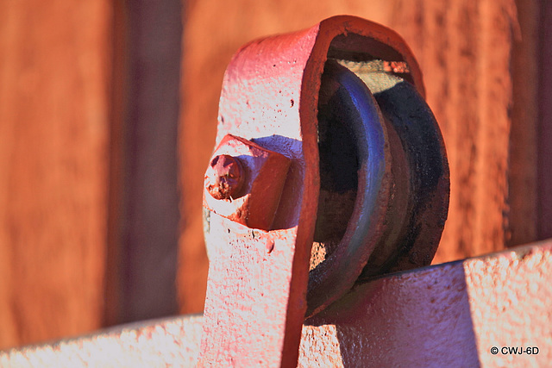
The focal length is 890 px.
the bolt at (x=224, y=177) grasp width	1.2 cm
